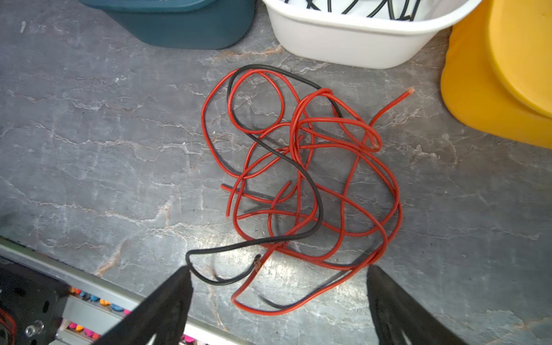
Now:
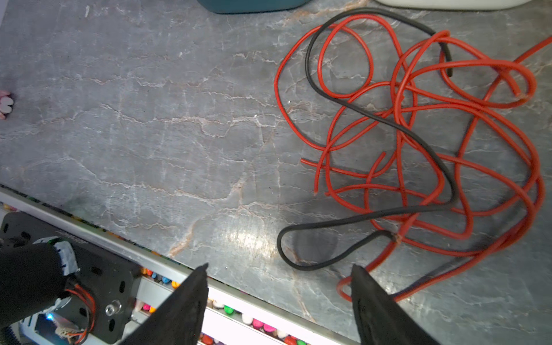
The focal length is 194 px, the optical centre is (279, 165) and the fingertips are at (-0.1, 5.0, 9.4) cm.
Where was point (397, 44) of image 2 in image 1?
[295, 93]
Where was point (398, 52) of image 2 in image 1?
[297, 100]
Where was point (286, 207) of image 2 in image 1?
[207, 228]
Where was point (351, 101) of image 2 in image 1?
[262, 137]
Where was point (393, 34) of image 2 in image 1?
[291, 86]
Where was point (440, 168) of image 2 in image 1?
[317, 201]
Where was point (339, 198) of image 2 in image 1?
[252, 220]
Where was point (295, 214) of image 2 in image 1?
[214, 234]
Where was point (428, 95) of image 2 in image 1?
[321, 136]
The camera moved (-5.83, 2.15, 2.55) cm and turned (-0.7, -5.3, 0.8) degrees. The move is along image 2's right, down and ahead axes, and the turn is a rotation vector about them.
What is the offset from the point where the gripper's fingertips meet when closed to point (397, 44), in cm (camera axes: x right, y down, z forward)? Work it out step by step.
Same point in image 1: (295, 93)
Lens distortion: small
Without the rotation = (295, 93) rotated by (0.7, 5.3, -0.8) degrees = (312, 89)
Disparity in x = 312 - 397 = -85 px
Pixels from centre = 312 - 279 = 33 px
Depth = (focal length · move right - pixels from centre · move ahead) / disparity = (194 · (-5.83) - 33 · 2.55) / (-85) = (-1131.02 - 84.15) / (-85) = -1215.17 / (-85) = 14.3 cm
Right of the camera ≈ 8.8 cm
Down from the camera ≈ -8.5 cm
From the fingertips = (right, down, depth) - fingertips = (8.8, -8.5, 14.3) - (-0.1, 5.0, 9.4) = (8.9, -13.5, 4.9) cm
Would closing now pinch that exact spot? no
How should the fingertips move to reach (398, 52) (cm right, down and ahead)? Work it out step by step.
Same point in image 1: (297, 100)
Lens distortion: small
Without the rotation = (297, 100) rotated by (0.7, 5.3, -0.8) degrees = (314, 96)
Disparity in x = 314 - 398 = -84 px
Pixels from centre = 314 - 279 = 35 px
Depth = (focal length · move right - pixels from centre · move ahead) / disparity = (194 · (-5.83) - 35 · 2.55) / (-84) = (-1131.02 - 89.25) / (-84) = -1220.27 / (-84) = 14.5 cm
Right of the camera ≈ 9.0 cm
Down from the camera ≈ -8.0 cm
From the fingertips = (right, down, depth) - fingertips = (9.0, -8.0, 14.5) - (-0.1, 5.0, 9.4) = (9.1, -13.0, 5.1) cm
Would closing now pinch that exact spot? no
